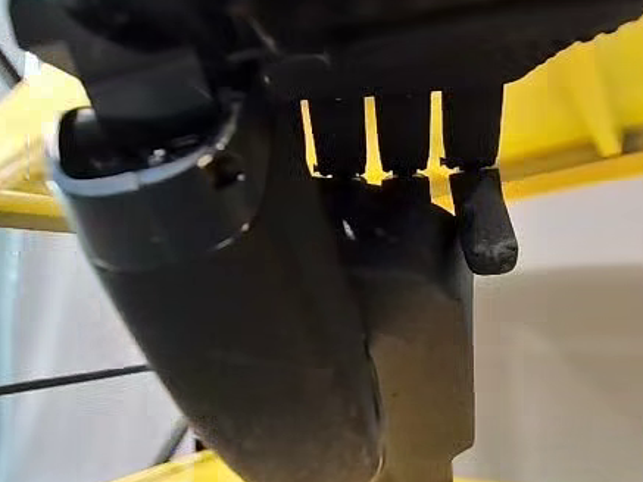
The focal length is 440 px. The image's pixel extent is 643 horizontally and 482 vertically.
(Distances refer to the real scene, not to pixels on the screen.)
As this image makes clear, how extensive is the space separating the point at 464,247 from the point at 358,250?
0.035 m

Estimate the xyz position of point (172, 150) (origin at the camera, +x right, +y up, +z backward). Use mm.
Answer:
(-19, 12, -58)

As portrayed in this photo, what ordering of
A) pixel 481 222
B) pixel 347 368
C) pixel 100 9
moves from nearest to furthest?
pixel 100 9 → pixel 347 368 → pixel 481 222

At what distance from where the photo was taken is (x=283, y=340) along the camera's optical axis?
0.221 ft

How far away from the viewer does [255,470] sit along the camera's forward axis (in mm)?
85

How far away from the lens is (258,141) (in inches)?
2.24

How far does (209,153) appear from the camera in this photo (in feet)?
0.171

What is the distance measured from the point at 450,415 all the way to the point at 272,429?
0.058m

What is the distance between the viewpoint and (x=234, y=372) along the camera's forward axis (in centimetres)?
7.0

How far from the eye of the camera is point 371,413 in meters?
0.085

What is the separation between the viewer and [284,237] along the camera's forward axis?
2.42 inches

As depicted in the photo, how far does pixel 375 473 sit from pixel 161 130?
80 mm

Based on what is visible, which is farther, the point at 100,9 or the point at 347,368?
the point at 347,368

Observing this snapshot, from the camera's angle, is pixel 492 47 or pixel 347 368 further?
pixel 347 368

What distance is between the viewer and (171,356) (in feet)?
0.221

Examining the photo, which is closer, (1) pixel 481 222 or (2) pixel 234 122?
(2) pixel 234 122

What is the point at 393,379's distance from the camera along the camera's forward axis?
103 mm

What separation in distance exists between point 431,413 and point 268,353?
6.3 cm

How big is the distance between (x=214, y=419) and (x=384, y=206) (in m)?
0.062

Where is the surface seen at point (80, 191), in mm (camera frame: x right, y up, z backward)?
(-28, 6, -54)

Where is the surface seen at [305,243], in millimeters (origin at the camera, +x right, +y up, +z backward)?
(-2, 0, -64)

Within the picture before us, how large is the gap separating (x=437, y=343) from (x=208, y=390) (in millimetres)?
53

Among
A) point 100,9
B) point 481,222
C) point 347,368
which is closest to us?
point 100,9
